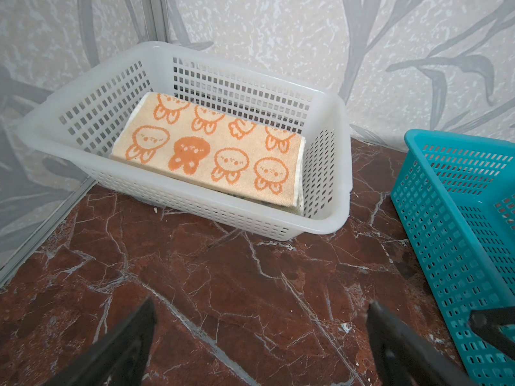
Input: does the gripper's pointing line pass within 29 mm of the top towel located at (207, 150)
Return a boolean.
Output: false
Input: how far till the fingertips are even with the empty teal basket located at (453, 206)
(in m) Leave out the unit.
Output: 0.156
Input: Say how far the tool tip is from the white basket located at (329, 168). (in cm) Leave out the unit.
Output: 22.3
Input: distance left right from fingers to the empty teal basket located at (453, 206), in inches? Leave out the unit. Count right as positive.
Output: 9.0
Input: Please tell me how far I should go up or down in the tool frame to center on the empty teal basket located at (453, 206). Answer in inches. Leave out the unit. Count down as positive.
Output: 1.6
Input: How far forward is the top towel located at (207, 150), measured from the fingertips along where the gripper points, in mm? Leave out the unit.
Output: 243
